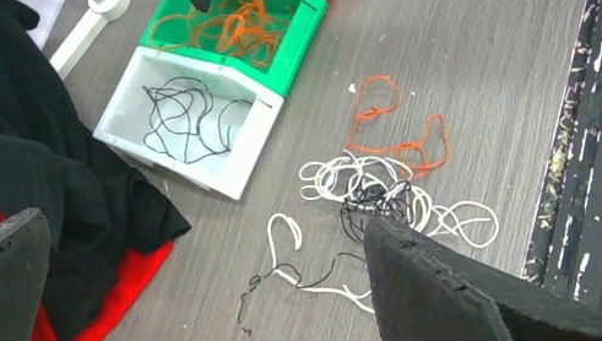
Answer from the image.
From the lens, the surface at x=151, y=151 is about 54.4 centimetres away.
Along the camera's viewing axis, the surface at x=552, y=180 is 49.1 centimetres out.
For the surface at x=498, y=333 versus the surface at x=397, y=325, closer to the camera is the surface at x=498, y=333.
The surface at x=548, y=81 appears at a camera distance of 51.9 centimetres.
